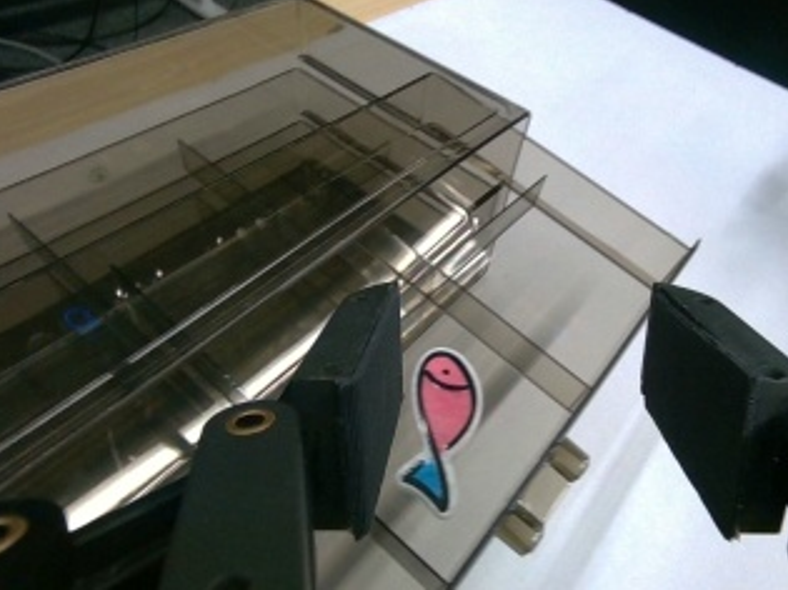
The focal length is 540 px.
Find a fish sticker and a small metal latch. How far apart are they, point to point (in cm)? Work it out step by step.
Fish sticker: at (446, 391), depth: about 17.0 cm
Small metal latch: at (519, 528), depth: about 14.0 cm
Offset across the image: about 3.6 cm
Depth offset = 17.0 - 14.0 = 3.0 cm
Distance = sqrt(offset across the image^2 + depth offset^2) = sqrt(3.6^2 + 3.0^2) = 4.7 cm
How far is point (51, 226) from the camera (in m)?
0.213
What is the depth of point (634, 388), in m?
0.274
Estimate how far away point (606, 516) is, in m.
0.231
